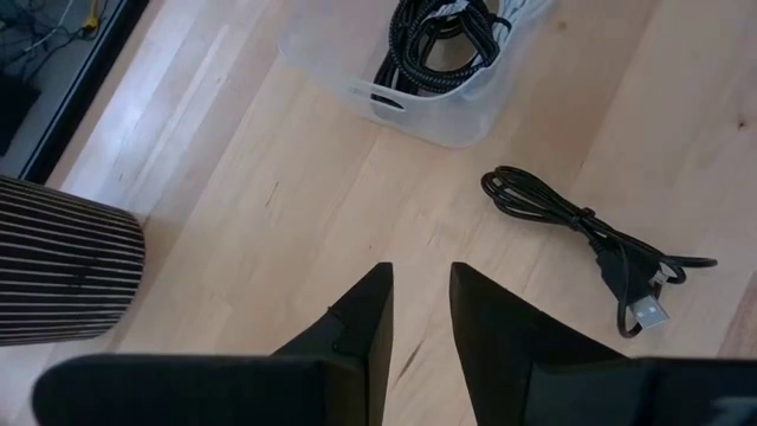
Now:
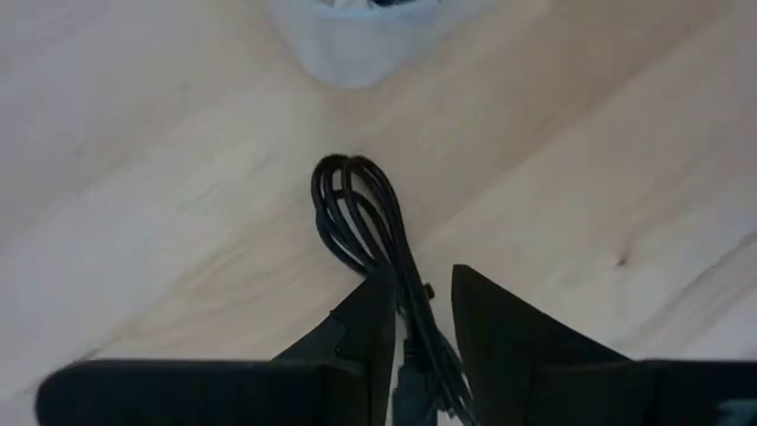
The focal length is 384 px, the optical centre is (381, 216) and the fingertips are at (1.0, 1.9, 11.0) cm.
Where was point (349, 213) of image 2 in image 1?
[516, 192]
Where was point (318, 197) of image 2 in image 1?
[490, 192]
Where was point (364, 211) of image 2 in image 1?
[524, 189]
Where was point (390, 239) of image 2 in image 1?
[548, 195]
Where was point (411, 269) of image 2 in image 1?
[568, 204]
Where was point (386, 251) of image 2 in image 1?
[548, 203]
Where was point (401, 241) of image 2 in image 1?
[553, 194]
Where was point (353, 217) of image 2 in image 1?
[520, 193]
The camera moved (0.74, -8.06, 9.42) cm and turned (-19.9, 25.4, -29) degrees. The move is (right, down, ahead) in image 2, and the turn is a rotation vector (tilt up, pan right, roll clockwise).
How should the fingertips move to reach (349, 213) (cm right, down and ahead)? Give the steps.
Match in image 1: (516, 192)
Lens distortion: small
Without the rotation = (516, 192) rotated by (19.9, -25.4, 29) degrees = (377, 87)
Shift in y = 87 - 213 = -126 px
Pixels from centre = 87 - 216 = -129 px
Depth = (focal length × move down - pixels from centre × move ahead) / shift = (384 × (-8.06) - (-129) × 9.42) / (-126) = (-3095.04 - (-1215.18)) / (-126) = -1879.86 / (-126) = 14.9 cm
Right of the camera = (x - centre x) × depth / focal length = (349 - 381) × 14.9 / 384 = -1.2 cm
Down from the camera = (y - centre y) × depth / focal length = (213 - 216) × 14.9 / 384 = -0.1 cm
Offset = (right, down, depth) - fingertips = (-1.2, -0.1, 14.9) - (1.0, 1.9, 11.0) = (-2.2, -2.0, 3.9) cm
Would the fingertips close on that exact spot? no
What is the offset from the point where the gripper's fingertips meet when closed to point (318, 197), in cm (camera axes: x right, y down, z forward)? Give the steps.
Match in image 1: (490, 192)
Lens distortion: small
Without the rotation = (490, 192) rotated by (19.9, -25.4, 29) degrees = (356, 73)
Shift in y = 73 - 197 = -124 px
Pixels from centre = 73 - 216 = -143 px
Depth = (focal length × move down - pixels from centre × move ahead) / shift = (384 × (-8.06) - (-143) × 9.42) / (-124) = (-3095.04 - (-1347.06)) / (-124) = -1747.98 / (-124) = 14.1 cm
Right of the camera = (x - centre x) × depth / focal length = (318 - 381) × 14.1 / 384 = -2.3 cm
Down from the camera = (y - centre y) × depth / focal length = (197 - 216) × 14.1 / 384 = -0.7 cm
Offset = (right, down, depth) - fingertips = (-2.3, -0.7, 14.1) - (1.0, 1.9, 11.0) = (-3.3, -2.6, 3.1) cm
Would the fingertips close on that exact spot? no
